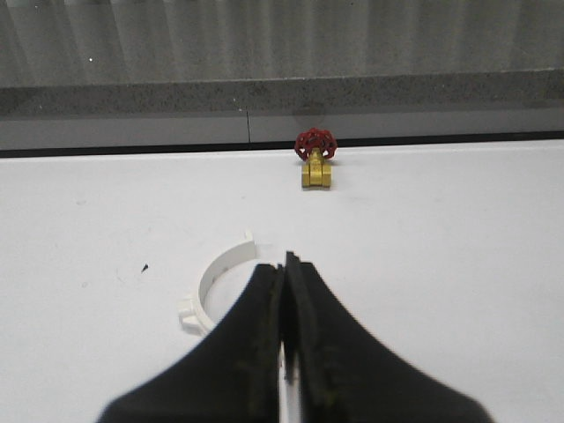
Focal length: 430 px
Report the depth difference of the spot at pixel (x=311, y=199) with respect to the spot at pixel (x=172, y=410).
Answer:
43.1 centimeters
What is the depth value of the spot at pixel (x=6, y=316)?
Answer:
35.5 centimeters
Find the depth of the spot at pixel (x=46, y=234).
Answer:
44.8 centimeters
